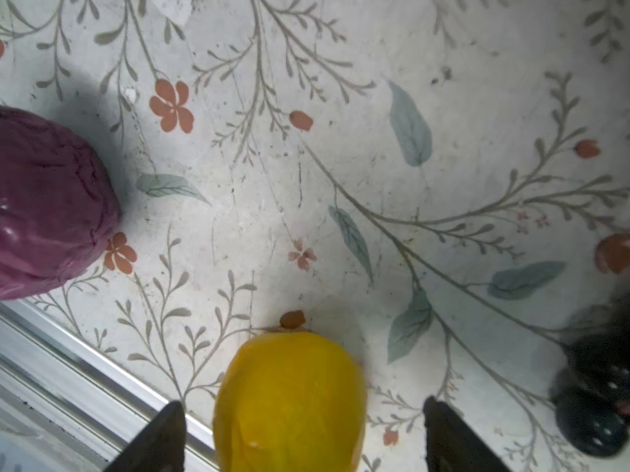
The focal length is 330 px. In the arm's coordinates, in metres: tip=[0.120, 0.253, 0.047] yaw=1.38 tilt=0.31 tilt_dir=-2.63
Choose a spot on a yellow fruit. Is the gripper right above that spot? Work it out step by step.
Yellow fruit: pixel (291, 425)
Where the gripper would land: (312, 422)
Gap right in the image: about -0.004 m
Gap up in the image: about 0.002 m
Image right, in the arm's axes = (cos(yaw), sin(yaw)) = (cos(1.38), sin(1.38)) = (0.190, 0.982)
Image up, in the arm's axes = (-sin(yaw), cos(yaw)) = (-0.982, 0.190)
Move = gap right * image right + gap up * image up = -0.004 * (0.190, 0.982) + 0.002 * (-0.982, 0.190) = (-0.003, -0.004) m
New position = tip + move = (0.120, 0.253) + (-0.003, -0.004) = (0.117, 0.249) m
Distance to move = sqrt((-0.003)^2 + (-0.004)^2) = 0.005 m
Lined up (within 0.02 m)? 0.005 < 0.02, so yes
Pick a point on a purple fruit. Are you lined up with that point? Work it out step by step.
Purple fruit: pixel (0, 199)
Where the gripper would land: (312, 422)
Gap right in the image: about -0.089 m
Gap up in the image: about 0.057 m
Image right, in the arm's axes = (cos(yaw), sin(yaw)) = (cos(1.38), sin(1.38)) = (0.190, 0.982)
Image up, in the arm's axes = (-sin(yaw), cos(yaw)) = (-0.982, 0.190)
Move = gap right * image right + gap up * image up = -0.089 * (0.190, 0.982) + 0.057 * (-0.982, 0.190) = (-0.073, -0.077) m
New position = tip + move = (0.120, 0.253) + (-0.073, -0.077) = (0.047, 0.176) m
Distance to move = sqrt((-0.073)^2 + (-0.077)^2) = 0.106 m
Lined up (within 0.02 m)? 0.106 >= 0.02, so no
